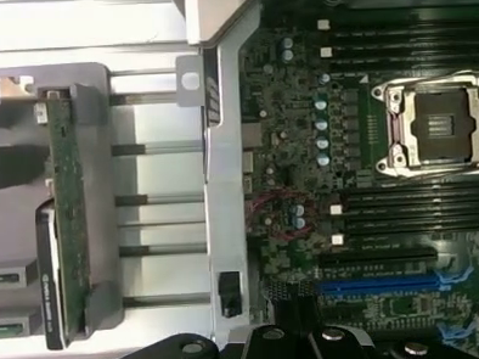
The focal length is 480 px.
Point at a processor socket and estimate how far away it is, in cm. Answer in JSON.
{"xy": [440, 116], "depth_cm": 36.3}
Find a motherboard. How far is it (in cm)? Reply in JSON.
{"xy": [410, 136], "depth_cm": 35.6}
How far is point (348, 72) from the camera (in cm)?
36.3
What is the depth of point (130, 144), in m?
0.378
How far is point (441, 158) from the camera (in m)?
0.362
